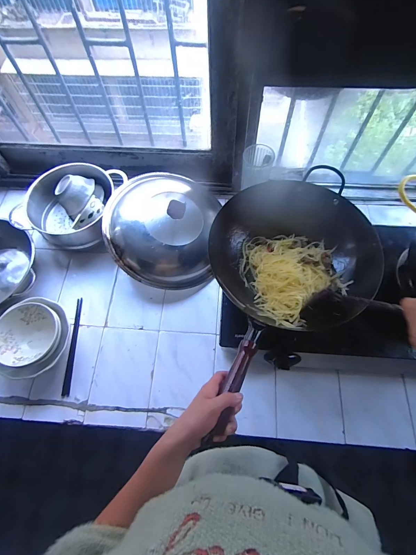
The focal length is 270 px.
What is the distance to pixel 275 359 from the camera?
61.9 cm

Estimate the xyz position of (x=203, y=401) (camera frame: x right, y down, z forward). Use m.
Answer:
(-0.007, 0.177, 0.389)

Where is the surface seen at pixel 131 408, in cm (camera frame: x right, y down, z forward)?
(-17.7, 30.6, 63.3)

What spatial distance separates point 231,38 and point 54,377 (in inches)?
33.16

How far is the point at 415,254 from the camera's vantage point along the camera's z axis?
1.963 ft

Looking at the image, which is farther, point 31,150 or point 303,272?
point 31,150

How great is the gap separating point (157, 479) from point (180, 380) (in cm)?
30.7

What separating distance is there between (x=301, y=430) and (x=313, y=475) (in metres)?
0.167

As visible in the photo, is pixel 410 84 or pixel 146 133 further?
pixel 146 133

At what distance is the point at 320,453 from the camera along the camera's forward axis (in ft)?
3.840

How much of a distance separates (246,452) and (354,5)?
0.798 meters

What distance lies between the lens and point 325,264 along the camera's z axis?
62.3 centimetres

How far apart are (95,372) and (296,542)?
1.841 feet

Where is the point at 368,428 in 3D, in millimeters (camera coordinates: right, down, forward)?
(355, 334, 596)

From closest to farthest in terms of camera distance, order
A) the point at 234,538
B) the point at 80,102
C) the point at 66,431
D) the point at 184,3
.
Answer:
the point at 234,538 < the point at 184,3 < the point at 80,102 < the point at 66,431

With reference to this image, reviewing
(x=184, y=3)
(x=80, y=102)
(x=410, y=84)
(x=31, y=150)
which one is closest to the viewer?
(x=410, y=84)

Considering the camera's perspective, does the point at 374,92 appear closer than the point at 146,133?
Yes

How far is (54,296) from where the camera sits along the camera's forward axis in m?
0.752

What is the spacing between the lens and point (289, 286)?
58.4cm

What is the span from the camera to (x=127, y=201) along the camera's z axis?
77.2cm

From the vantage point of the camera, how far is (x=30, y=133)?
901 mm

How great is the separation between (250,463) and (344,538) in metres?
0.199

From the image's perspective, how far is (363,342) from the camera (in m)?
0.600
